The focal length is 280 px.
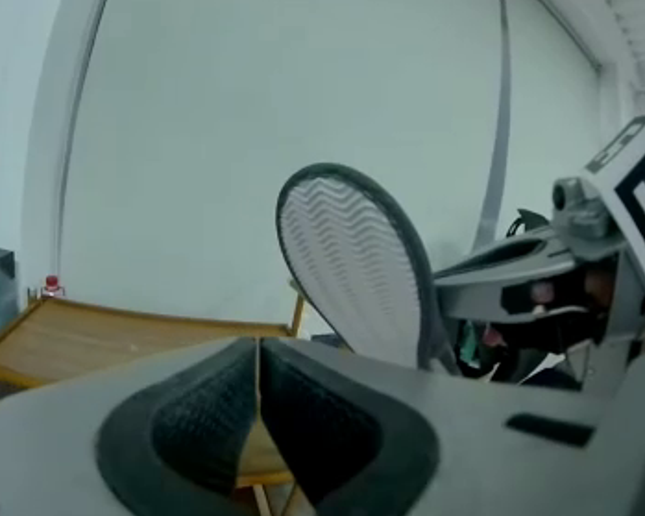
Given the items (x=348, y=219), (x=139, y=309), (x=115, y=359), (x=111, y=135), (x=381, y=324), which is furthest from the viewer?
(x=139, y=309)

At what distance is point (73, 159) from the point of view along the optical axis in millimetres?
523

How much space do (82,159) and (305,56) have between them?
760 mm

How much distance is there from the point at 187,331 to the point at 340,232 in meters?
0.60

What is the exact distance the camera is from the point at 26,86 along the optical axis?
309mm

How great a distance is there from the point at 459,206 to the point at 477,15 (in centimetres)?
99.2

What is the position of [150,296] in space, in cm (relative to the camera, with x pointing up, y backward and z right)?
(-13.5, -73.4, -49.7)

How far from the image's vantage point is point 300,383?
0.292 feet

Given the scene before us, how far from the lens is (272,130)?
30.32 inches

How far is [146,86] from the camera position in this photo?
22.17 inches

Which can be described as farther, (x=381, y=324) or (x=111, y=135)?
(x=111, y=135)

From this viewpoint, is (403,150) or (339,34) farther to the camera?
(403,150)

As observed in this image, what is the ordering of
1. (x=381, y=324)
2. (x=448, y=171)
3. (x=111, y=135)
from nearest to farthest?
1. (x=381, y=324)
2. (x=111, y=135)
3. (x=448, y=171)

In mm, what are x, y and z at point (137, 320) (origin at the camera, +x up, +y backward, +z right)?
(-173, -590, -436)

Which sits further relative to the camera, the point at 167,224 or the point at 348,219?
the point at 167,224

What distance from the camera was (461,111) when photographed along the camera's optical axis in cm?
113.0

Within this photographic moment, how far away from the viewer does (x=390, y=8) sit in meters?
0.84

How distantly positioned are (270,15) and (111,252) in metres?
0.89

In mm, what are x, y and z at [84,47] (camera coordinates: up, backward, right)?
(556, -431, -625)

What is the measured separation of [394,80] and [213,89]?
67.8 cm

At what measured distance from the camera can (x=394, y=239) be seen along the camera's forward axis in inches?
5.95

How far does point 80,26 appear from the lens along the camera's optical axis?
1.263 ft

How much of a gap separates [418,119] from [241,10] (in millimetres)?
770
